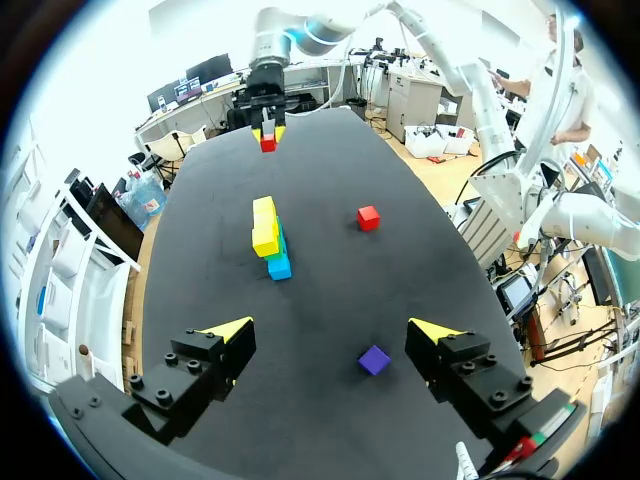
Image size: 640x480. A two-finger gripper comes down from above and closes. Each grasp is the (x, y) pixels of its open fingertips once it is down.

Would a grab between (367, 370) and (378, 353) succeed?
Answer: No

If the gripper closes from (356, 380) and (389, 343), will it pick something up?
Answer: Yes

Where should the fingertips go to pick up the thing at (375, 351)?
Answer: [[358, 374], [385, 347]]

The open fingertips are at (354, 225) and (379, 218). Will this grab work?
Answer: Yes

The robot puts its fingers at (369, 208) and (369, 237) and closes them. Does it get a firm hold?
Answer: Yes

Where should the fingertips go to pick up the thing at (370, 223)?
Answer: [[349, 215], [386, 227]]

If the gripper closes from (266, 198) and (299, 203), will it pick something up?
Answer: No

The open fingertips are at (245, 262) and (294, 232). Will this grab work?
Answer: Yes

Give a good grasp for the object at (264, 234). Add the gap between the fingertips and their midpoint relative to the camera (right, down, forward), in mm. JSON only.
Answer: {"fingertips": [[246, 234], [294, 226]], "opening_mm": 80, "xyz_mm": [-94, -22, 321]}

